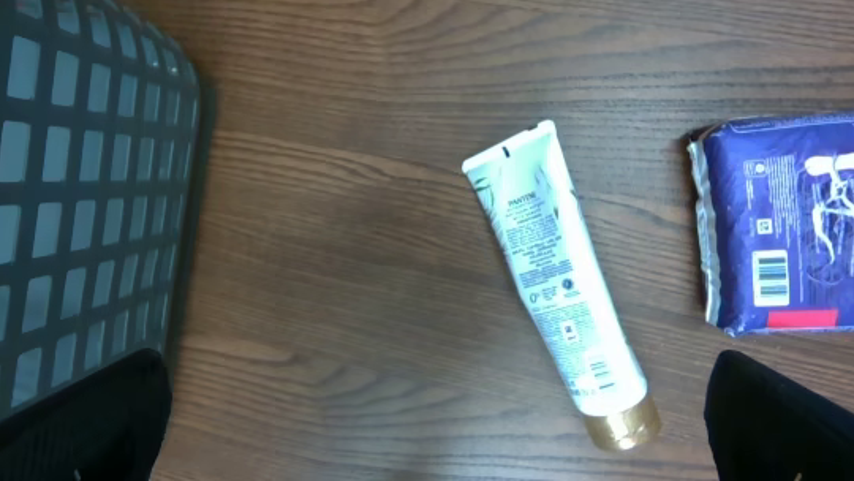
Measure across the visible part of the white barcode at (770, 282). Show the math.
Real span ≈ 3.3 cm
Edge pixels: (769, 250), (772, 305)
Span in pixels = √((772 − 769)² + (305 − 250)²) = 55 px
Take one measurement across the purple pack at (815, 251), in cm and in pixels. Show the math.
Real span ≈ 12.5 cm
Edge pixels: (809, 116), (819, 330)
Span in pixels = √((819 − 809)² + (330 − 116)²) = 214 px
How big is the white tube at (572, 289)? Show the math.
Real span ≈ 18.9 cm
Edge pixels: (506, 142), (627, 410)
Span in pixels = √((627 − 506)² + (410 − 142)²) = 294 px
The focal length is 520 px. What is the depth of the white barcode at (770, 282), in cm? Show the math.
Depth = focal length × real span ÷ span in pixels = 520 × 3.3 ÷ 55 = 31.2 cm
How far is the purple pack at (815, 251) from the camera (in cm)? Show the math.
Depth = focal length × real span ÷ span in pixels = 520 × 12.5 ÷ 214 = 30.4 cm
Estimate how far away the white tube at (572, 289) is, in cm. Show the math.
Depth = focal length × real span ÷ span in pixels = 520 × 18.9 ÷ 294 = 33.4 cm
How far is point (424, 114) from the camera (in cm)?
38.3
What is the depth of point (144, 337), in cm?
34.4
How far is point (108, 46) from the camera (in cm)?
26.5
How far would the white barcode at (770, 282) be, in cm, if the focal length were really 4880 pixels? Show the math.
Depth = focal length × real span ÷ span in pixels = 4880 × 3.3 ÷ 55 = 292.8 cm
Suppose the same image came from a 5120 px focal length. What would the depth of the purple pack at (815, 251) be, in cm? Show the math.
Depth = focal length × real span ÷ span in pixels = 5120 × 12.5 ÷ 214 = 299.1 cm
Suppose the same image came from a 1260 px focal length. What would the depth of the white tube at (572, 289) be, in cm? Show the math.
Depth = focal length × real span ÷ span in pixels = 1260 × 18.9 ÷ 294 = 81.0 cm
